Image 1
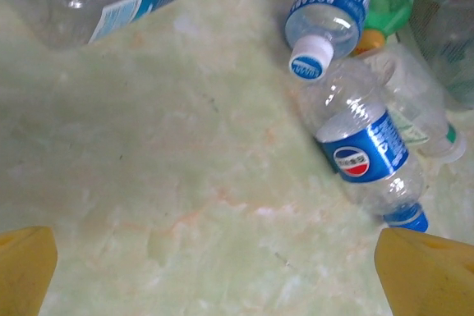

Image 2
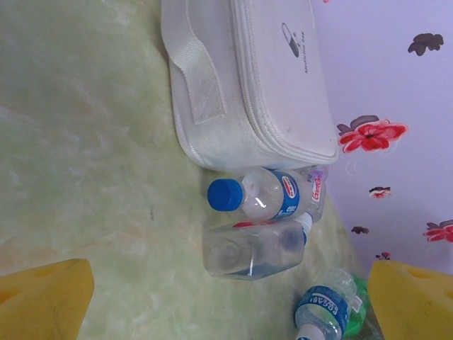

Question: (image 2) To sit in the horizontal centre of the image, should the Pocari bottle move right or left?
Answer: left

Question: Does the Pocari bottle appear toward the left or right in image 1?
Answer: right

